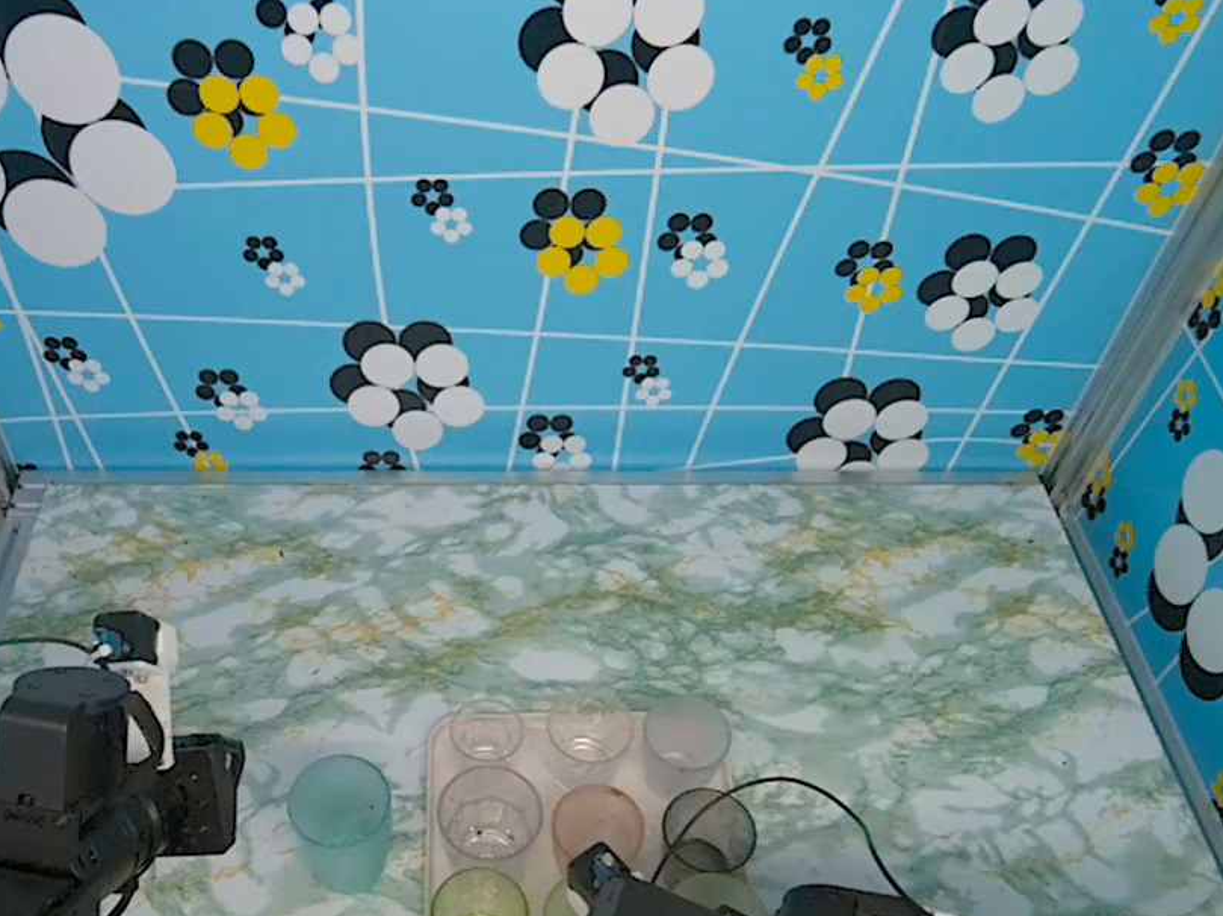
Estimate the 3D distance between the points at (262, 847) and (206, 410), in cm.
49.8
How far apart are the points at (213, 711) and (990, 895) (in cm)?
69.6
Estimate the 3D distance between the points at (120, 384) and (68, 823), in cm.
75.0
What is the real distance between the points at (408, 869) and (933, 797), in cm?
46.6
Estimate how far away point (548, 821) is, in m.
0.877
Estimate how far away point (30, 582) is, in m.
1.146
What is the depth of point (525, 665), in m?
1.080
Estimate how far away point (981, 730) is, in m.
1.030
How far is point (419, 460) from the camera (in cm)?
126.2
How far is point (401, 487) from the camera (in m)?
1.240
